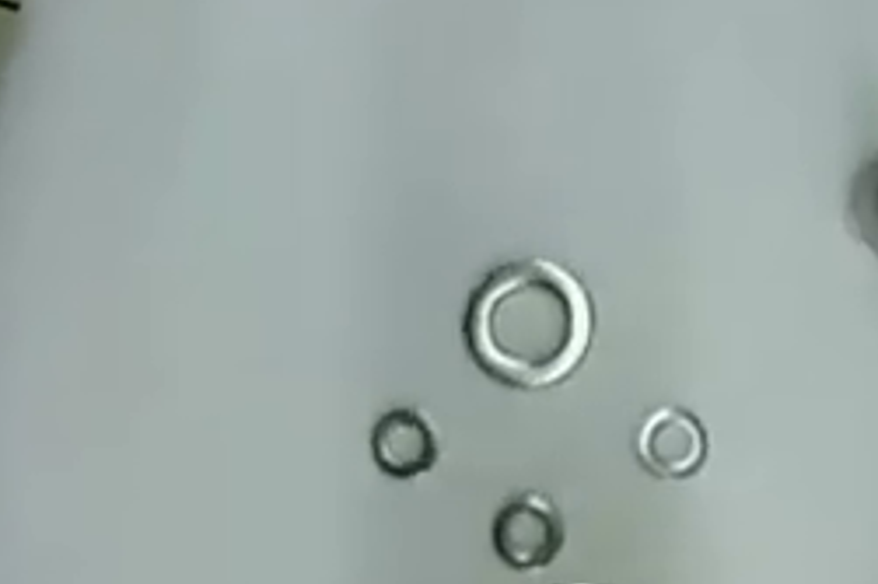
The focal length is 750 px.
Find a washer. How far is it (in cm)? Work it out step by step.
Pixel: (519, 278)
Endpoints: (466, 323), (592, 323)
Size in pixels = 592 - 466 = 126 px
True size ≈ 3.5 cm
Distance from the camera = focal length · true size / size in pixels = 750 · 3.5 / 126 = 20.8 cm
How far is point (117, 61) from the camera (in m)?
0.232
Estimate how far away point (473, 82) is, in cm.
22.1
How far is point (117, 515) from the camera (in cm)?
20.2
